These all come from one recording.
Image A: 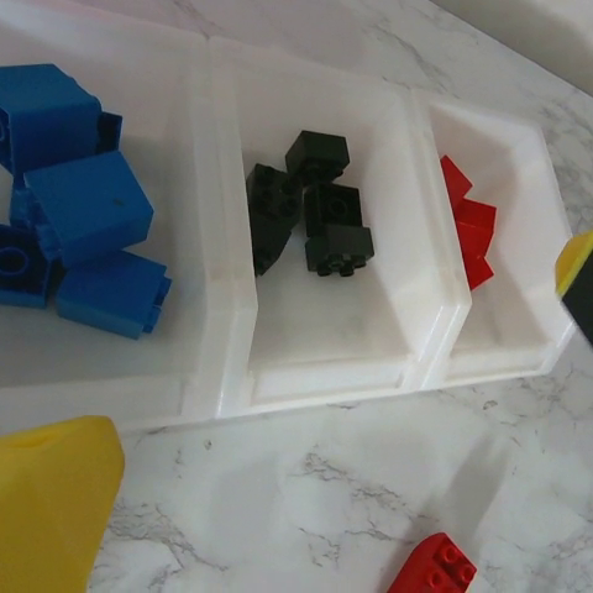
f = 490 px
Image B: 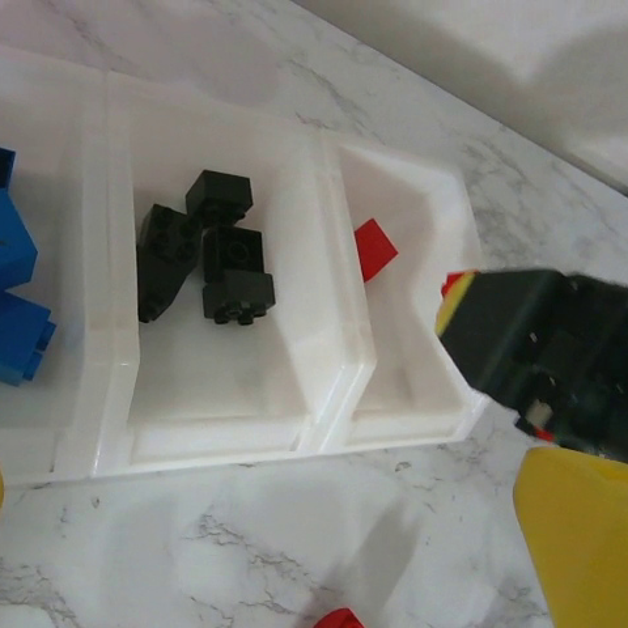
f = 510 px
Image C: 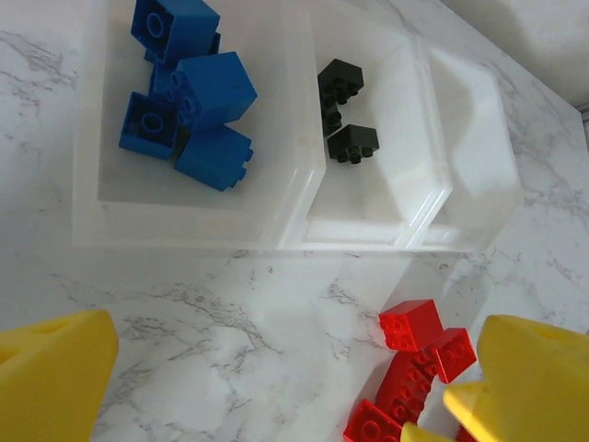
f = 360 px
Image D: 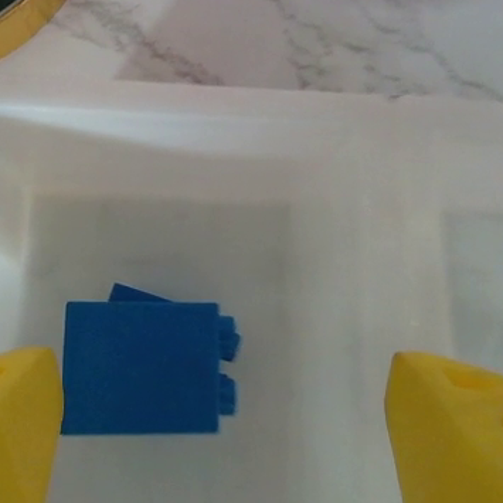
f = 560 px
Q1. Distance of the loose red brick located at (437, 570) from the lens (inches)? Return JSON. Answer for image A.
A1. {"result_in": 10.5}

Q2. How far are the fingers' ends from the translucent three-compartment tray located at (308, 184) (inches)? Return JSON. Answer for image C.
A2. {"result_in": 5.4}

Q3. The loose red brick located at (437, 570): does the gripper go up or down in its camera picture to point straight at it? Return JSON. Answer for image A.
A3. {"result": "down"}

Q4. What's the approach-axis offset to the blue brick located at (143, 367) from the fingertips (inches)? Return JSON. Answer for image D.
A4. {"result_in": 1.2}

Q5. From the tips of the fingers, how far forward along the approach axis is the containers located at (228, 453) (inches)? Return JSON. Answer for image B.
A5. {"result_in": 4.6}

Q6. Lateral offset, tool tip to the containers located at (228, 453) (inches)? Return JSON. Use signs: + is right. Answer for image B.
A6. {"right_in": -0.6}

